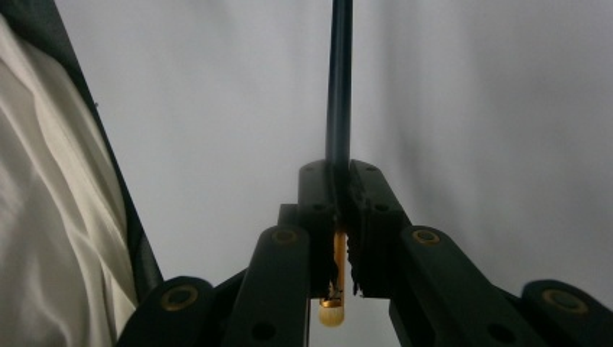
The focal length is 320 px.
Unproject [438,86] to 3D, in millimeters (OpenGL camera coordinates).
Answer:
(61, 40, -144)

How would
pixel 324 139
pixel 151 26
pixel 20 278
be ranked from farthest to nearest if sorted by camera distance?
1. pixel 20 278
2. pixel 151 26
3. pixel 324 139

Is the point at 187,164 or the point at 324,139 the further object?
the point at 187,164

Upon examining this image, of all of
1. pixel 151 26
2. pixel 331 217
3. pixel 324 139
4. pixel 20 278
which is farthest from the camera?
pixel 20 278

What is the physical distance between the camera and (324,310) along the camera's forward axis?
8.6 cm

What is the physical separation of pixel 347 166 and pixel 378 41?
88 millimetres

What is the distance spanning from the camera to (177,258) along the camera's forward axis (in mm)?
191

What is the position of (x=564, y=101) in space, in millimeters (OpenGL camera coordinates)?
(109, 30, -131)

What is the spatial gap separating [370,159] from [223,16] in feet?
0.359

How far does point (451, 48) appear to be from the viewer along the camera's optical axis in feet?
0.461

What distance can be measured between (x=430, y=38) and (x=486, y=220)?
0.087 meters

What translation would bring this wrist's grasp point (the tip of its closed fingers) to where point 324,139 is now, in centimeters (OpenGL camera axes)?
(0.1, 2.4, -4.8)

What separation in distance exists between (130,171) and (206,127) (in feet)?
0.197

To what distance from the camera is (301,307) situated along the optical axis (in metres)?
0.052

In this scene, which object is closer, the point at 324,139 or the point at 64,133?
the point at 324,139

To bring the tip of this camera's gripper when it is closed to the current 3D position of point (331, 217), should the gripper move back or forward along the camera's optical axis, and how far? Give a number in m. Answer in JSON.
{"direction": "back", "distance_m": 0.035}

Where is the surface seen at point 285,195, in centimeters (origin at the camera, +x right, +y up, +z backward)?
(-1.1, -1.2, -16.9)

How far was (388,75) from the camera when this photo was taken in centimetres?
14.9

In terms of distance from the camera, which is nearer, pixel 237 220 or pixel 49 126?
pixel 237 220

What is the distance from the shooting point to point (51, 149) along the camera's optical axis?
0.749ft

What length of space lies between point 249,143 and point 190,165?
0.131ft

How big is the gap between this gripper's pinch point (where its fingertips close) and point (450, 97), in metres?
0.077

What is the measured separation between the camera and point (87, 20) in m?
0.191

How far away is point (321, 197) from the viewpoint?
8.2 cm

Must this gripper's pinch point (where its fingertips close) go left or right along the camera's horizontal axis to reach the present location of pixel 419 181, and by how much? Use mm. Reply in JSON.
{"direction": "right", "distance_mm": 46}

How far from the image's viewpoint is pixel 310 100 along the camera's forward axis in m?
0.160

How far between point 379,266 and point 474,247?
93 mm
